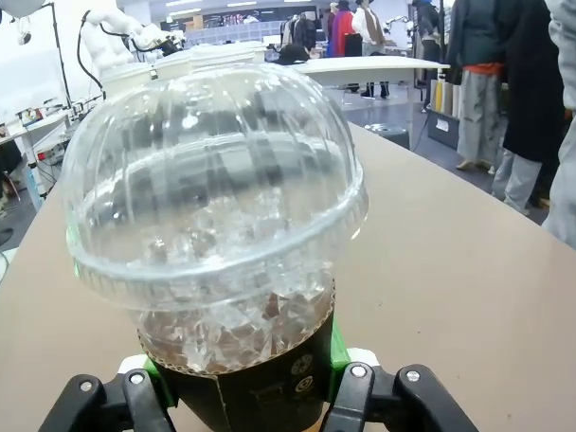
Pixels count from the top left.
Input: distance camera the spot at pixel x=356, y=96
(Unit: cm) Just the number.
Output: 522.6
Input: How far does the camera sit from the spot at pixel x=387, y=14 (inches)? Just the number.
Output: 194.1
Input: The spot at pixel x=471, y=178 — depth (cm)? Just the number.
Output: 246.2
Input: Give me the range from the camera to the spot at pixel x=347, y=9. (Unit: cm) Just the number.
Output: 523.8
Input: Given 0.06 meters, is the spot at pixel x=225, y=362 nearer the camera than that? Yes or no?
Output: no
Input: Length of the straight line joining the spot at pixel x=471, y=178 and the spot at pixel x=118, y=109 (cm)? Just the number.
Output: 283.3
